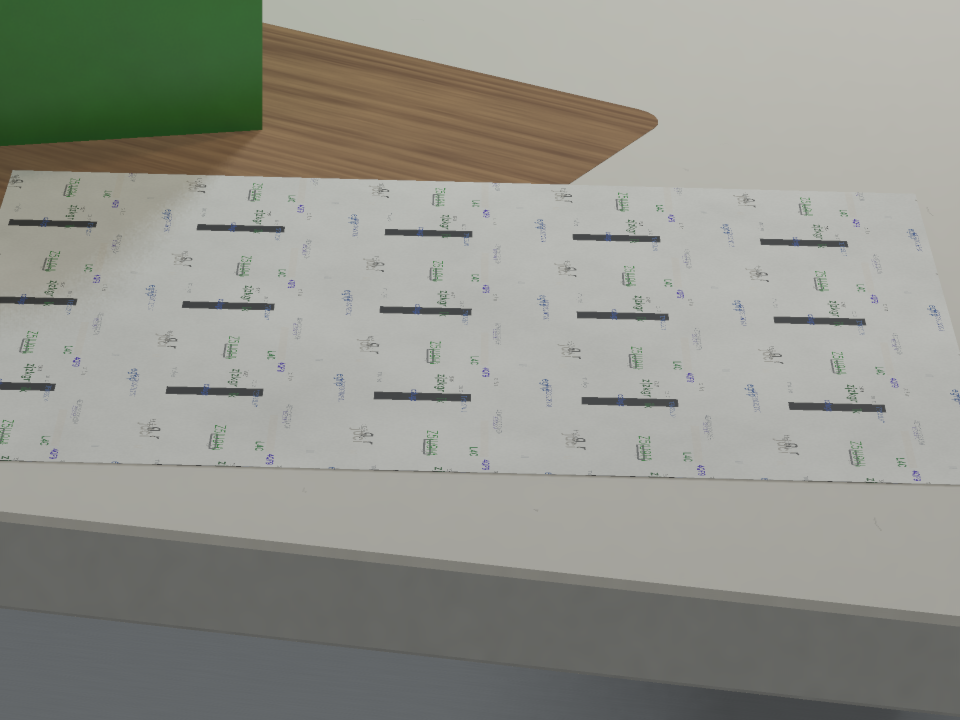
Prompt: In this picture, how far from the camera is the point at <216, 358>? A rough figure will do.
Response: 1045 millimetres

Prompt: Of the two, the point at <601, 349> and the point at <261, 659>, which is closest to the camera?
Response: the point at <601, 349>

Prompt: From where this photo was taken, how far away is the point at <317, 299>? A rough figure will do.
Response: 1085 millimetres

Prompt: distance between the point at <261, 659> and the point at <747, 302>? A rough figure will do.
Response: 1547 millimetres

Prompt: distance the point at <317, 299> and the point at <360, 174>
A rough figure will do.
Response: 102 millimetres

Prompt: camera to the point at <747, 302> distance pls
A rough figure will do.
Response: 1092 millimetres

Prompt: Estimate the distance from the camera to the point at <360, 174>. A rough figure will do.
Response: 1178 millimetres

